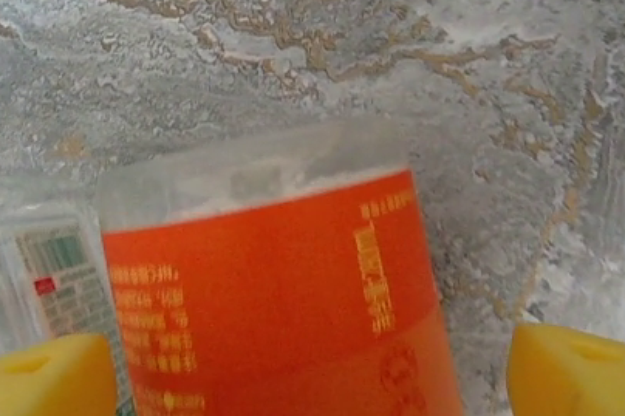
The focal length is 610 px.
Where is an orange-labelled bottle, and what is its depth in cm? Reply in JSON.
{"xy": [293, 375], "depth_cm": 8.5}
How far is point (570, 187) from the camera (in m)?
0.140
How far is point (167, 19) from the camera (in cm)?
15.8
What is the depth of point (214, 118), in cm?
15.3
